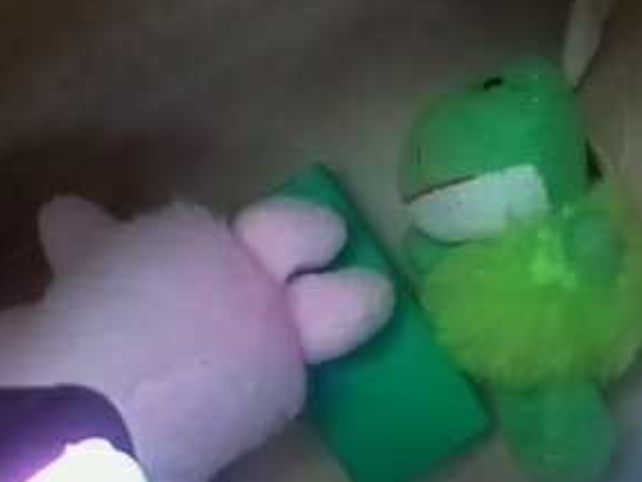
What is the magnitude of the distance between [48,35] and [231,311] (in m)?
0.061

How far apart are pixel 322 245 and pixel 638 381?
0.249ft

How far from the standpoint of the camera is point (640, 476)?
15.7 centimetres

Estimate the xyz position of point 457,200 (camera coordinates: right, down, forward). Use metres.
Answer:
(0.024, -0.007, 0.133)

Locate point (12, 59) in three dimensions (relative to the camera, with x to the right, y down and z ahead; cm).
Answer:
(-5.7, -3.3, 13.8)

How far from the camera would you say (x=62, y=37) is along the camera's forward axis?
0.459ft

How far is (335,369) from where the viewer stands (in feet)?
0.484

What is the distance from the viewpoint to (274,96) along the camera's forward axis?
0.523 ft

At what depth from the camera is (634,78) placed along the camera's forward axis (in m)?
0.153

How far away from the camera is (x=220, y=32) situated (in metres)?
0.154

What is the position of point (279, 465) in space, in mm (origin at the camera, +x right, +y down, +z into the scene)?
(-9, 47, 161)

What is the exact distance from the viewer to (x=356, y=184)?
0.160 meters

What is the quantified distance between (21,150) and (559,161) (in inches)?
4.18

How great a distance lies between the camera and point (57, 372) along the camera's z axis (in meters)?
0.123

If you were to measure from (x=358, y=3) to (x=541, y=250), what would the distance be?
0.219ft

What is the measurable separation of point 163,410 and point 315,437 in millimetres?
47

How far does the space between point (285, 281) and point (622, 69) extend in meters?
0.085

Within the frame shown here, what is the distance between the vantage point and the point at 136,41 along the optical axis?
0.149m
